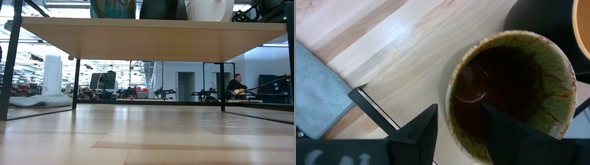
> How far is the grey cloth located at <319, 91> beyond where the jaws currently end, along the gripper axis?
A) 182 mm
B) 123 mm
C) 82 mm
A)
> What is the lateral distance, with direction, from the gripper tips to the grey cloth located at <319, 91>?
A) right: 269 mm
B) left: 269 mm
B)
